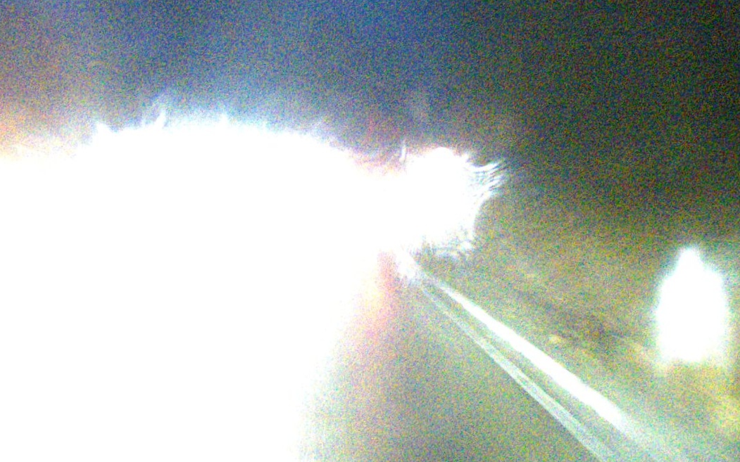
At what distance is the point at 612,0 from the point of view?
2302 cm

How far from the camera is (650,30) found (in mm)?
22767

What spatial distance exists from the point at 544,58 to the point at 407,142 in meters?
4.63

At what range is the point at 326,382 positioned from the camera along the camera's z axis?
9.03 metres

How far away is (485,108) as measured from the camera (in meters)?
33.1

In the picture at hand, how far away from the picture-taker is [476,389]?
9090 millimetres

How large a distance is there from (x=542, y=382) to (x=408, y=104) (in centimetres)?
2445

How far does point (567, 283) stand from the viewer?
1661cm

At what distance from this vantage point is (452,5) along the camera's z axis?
3271 cm

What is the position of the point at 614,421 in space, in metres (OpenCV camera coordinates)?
(1.70, 1.26, 8.02)

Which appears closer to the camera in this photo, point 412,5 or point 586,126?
point 586,126

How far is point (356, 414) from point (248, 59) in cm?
7009

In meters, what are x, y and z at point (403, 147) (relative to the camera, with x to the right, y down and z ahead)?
(1.00, -2.34, 33.26)

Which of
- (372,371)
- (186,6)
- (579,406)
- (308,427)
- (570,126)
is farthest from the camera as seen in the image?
(186,6)

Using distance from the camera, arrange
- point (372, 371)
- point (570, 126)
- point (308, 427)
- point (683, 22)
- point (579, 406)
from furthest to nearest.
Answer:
point (570, 126), point (683, 22), point (372, 371), point (579, 406), point (308, 427)

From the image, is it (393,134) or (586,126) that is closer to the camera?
(586,126)

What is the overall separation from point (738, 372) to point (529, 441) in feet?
6.71

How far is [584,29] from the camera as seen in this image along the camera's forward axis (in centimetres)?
3094

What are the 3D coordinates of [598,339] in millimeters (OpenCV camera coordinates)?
(2082, 947, 10443)

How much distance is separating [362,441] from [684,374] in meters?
2.57

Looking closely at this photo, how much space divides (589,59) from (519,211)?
431 cm

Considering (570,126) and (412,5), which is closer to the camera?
(570,126)

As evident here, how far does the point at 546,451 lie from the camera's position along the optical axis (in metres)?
7.00
